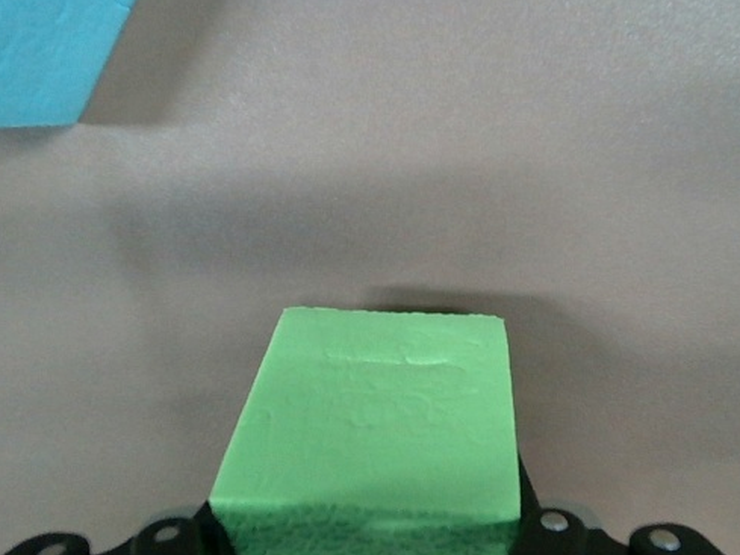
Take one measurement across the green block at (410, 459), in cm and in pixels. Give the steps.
Physical span ≈ 5.9 cm
Endpoints: (224, 459), (516, 459)
Span in pixels = 516 - 224 = 292 px
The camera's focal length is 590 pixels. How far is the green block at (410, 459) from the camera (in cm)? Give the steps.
Distance = focal length * physical span / span in pixels = 590 * 5.9 / 292 = 11.9 cm
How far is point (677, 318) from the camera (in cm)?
17.2
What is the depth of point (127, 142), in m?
0.183
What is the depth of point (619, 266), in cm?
17.1
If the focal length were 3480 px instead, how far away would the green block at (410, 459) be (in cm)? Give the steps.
Distance = focal length * physical span / span in pixels = 3480 * 5.9 / 292 = 70.3 cm
